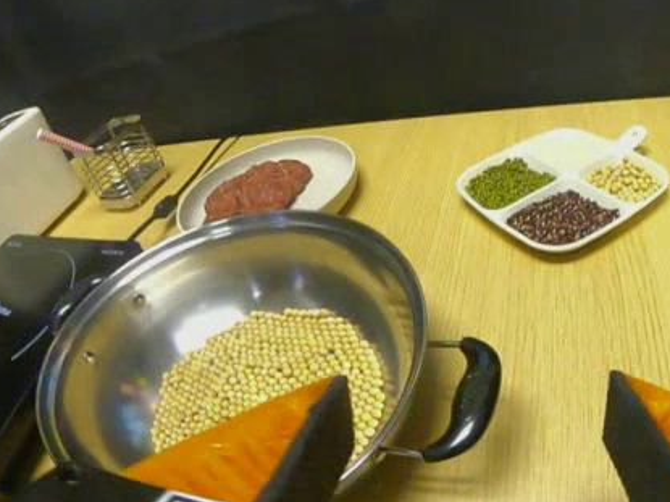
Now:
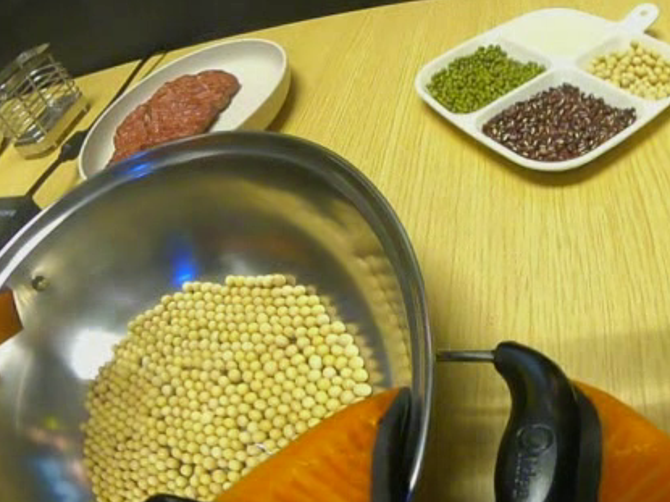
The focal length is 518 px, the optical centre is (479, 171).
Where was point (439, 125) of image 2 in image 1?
[474, 216]
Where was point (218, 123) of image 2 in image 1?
[296, 203]
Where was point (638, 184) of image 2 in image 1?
[616, 262]
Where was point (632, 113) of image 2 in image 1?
[616, 212]
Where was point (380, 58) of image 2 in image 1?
[427, 163]
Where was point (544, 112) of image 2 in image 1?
[553, 210]
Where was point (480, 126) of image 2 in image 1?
[504, 219]
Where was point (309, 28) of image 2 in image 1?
[369, 130]
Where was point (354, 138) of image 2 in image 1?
[408, 224]
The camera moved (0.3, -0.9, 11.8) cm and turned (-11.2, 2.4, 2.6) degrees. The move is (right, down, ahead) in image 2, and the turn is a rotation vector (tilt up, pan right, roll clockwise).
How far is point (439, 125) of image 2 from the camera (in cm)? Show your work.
Match in image 1: (474, 216)
Lens distortion: too large to triangulate
Depth by eye ≈ 35.1 cm
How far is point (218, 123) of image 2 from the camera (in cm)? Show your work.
Match in image 1: (296, 203)
Lens distortion: too large to triangulate
Depth by eye ≈ 39.9 cm
